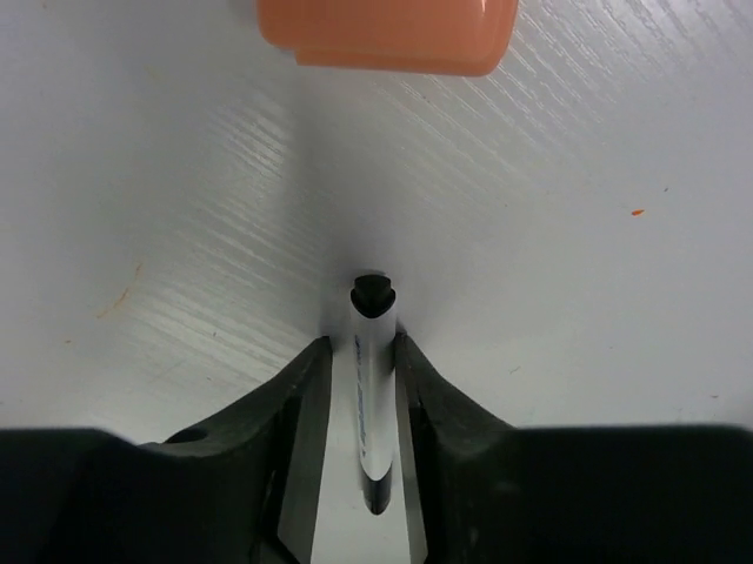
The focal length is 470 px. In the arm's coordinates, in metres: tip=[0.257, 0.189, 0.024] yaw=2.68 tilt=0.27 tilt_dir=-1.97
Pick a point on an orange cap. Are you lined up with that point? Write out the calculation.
Orange cap: at (414, 35)
Going straight down, the gripper lands at: (362, 345)
Error right in the picture: about 0.013 m
Error up in the picture: about 0.091 m
Picture right, in the arm's axes = (cos(yaw), sin(yaw)) = (cos(2.68), sin(2.68)) = (-0.895, 0.445)
Picture up, in the arm's axes = (-sin(yaw), cos(yaw)) = (-0.445, -0.895)
Move = error right * picture right + error up * picture up = 0.013 * (-0.895, 0.445) + 0.091 * (-0.445, -0.895) = (-0.052, -0.076) m
New position = tip + move = (0.257, 0.189) + (-0.052, -0.076) = (0.205, 0.113) m
Distance to move = sqrt((-0.052)^2 + (-0.076)^2) = 0.092 m
Lined up (within 0.02 m)? 0.092 >= 0.02, so no
